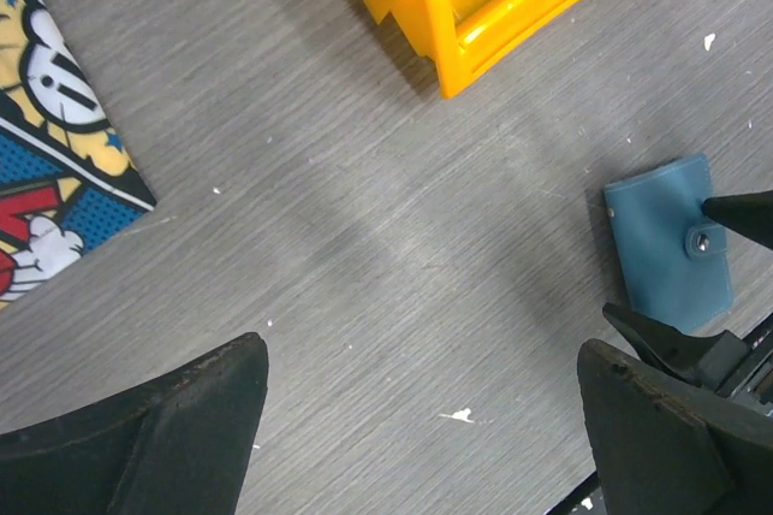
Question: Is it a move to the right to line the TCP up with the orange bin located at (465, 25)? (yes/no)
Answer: Yes

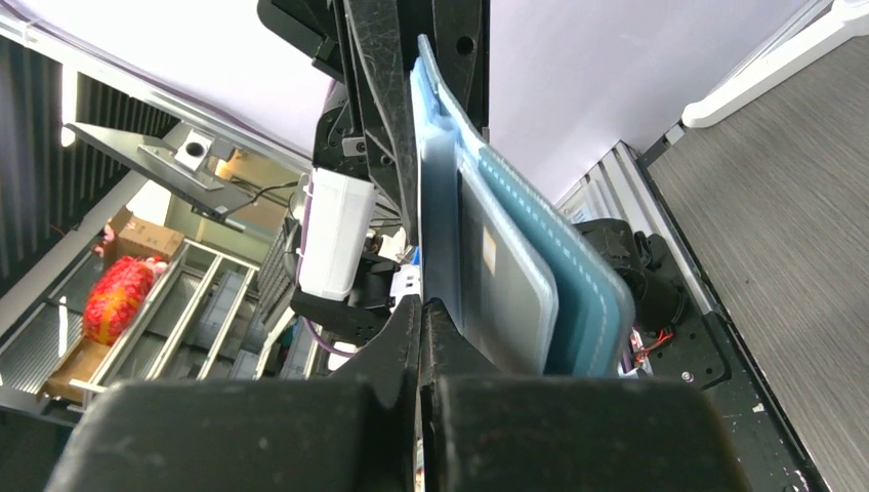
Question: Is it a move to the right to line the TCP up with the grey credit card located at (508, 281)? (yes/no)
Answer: Yes

